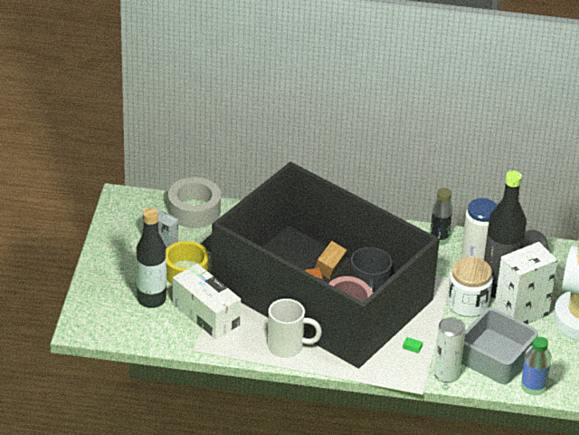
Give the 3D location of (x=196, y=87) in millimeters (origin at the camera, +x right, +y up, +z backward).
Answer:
(-208, 291, -4585)

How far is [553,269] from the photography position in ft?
13.503

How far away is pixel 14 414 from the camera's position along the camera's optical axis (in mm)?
5111

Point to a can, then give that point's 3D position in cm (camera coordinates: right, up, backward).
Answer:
(449,349), at (31.1, -25.6, -398.6)

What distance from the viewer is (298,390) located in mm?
5163

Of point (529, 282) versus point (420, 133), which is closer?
point (529, 282)

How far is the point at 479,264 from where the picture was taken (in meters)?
4.174

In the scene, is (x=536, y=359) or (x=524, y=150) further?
(x=524, y=150)

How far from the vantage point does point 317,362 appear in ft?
13.378

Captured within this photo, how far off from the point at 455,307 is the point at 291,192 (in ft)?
1.412

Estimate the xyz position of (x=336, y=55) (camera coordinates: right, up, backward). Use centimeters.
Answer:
(10.2, 35.3, -447.2)

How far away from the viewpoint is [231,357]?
407.9 centimetres

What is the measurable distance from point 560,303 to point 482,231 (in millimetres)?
216

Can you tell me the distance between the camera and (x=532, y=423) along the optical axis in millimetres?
5118

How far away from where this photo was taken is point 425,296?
418.5 centimetres

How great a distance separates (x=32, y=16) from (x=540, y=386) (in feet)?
9.433

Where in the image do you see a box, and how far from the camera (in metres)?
[526, 283], 4.095 metres

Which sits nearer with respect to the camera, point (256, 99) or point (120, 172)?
point (256, 99)

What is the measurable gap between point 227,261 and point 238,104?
56.1cm
